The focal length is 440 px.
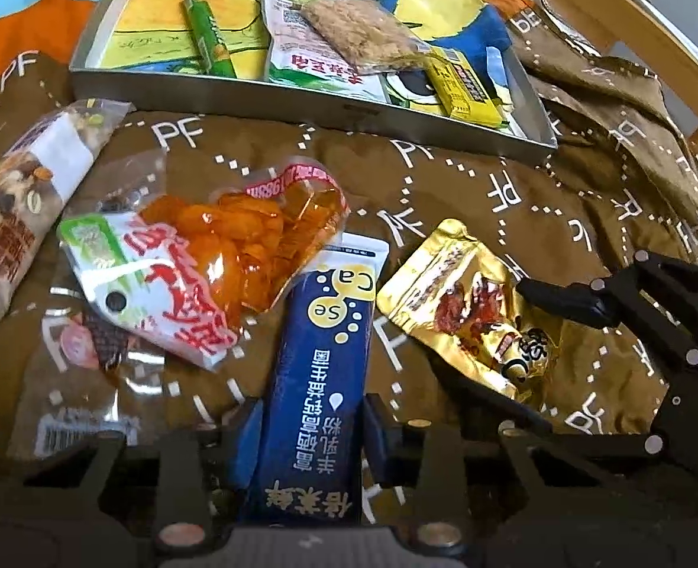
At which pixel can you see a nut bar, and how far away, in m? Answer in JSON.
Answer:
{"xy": [6, 222], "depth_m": 0.126}

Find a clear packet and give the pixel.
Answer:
[89, 364]

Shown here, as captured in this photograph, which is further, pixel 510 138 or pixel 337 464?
pixel 510 138

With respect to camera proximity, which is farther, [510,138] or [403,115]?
[510,138]

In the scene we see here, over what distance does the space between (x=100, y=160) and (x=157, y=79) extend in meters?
0.06

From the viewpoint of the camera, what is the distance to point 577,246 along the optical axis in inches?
11.27

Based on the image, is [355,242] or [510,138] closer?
[355,242]

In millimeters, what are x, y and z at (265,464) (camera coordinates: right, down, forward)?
(-26, 58, 131)

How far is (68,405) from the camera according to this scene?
0.389 ft

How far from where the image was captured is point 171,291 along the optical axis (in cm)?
14.3

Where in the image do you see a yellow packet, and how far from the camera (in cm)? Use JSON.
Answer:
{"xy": [464, 89], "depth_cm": 33.0}

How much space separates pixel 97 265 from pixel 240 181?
0.351ft

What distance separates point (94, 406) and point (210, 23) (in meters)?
0.27

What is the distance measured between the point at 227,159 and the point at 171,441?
0.588 feet

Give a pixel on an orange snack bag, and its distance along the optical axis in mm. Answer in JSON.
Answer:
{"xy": [213, 257], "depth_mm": 154}

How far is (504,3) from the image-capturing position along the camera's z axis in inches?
15.77

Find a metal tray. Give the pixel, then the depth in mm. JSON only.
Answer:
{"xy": [307, 95], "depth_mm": 248}

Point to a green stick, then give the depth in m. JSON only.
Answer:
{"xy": [207, 32], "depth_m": 0.260}

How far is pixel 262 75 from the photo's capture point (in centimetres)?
27.4

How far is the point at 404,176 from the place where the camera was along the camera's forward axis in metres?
0.27

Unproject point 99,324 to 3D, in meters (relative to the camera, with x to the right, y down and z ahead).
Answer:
(-0.088, 0.014, 0.137)

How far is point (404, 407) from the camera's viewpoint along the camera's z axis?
19.0 cm

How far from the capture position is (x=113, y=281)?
134 millimetres
